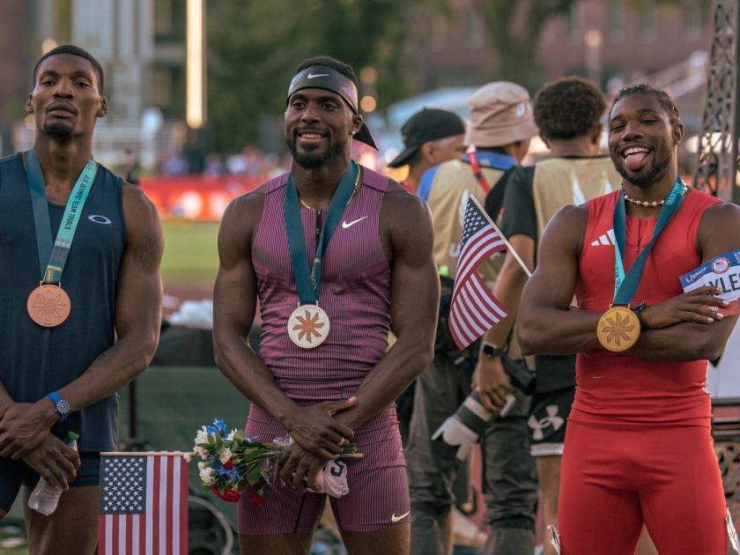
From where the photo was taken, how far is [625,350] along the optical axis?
8.87m

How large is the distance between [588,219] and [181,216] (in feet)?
231

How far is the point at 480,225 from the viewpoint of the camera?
1102 centimetres

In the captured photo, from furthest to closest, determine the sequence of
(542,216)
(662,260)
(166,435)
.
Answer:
(166,435), (542,216), (662,260)

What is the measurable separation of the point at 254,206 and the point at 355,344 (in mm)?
595

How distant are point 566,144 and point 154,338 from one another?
337 cm

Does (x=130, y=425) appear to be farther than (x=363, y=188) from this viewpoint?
Yes

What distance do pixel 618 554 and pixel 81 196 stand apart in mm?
2118

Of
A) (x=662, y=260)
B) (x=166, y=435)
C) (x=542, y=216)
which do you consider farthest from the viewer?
(x=166, y=435)

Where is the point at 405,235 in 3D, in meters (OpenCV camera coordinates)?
(0.11, -0.13, 9.43)

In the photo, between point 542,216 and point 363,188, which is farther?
point 542,216

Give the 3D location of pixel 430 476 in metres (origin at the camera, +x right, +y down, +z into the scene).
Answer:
(0.26, 0.85, 12.89)

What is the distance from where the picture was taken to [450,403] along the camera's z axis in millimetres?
13170

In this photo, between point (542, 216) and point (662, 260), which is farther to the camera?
point (542, 216)

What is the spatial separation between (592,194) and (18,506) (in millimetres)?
4443

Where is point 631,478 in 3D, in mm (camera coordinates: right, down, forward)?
(776, 598, 8940)

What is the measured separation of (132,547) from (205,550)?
14.8ft

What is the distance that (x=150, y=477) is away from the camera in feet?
31.7

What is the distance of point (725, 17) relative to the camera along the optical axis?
551 inches

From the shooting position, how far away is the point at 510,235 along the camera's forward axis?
12639mm

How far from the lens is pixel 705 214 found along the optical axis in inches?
360

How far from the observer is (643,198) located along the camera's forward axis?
9.35 m

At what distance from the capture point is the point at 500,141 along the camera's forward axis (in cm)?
1407
